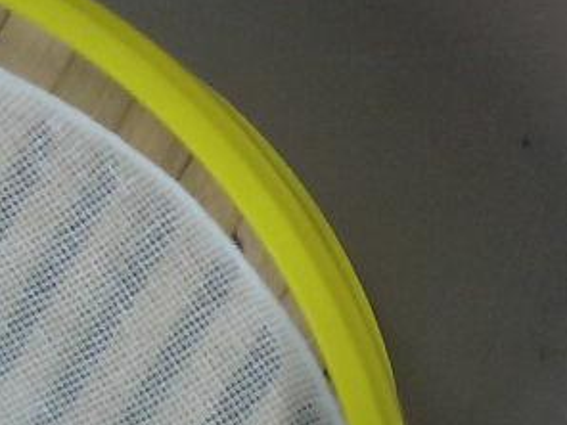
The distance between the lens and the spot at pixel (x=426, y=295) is 247 millimetres.
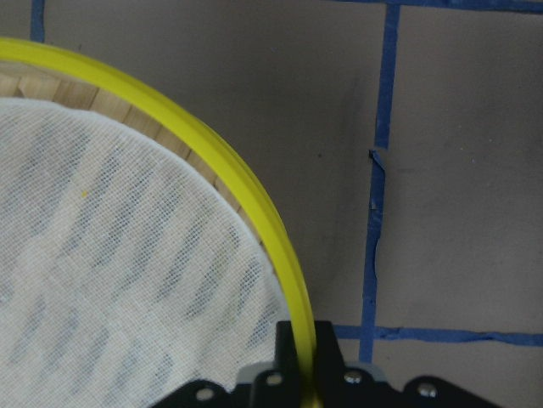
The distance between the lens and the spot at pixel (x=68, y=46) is 268 millimetres.
